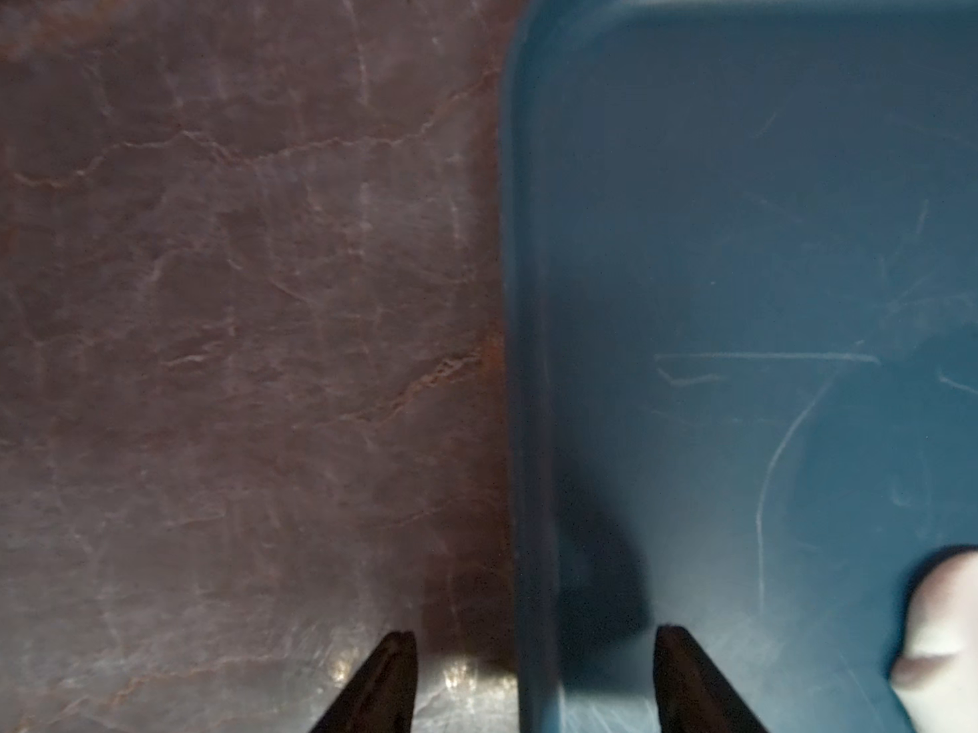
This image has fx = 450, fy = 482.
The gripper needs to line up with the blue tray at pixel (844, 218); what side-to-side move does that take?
0.069 metres right
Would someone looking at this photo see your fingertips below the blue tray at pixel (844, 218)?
yes
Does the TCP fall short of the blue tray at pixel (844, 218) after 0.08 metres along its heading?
no
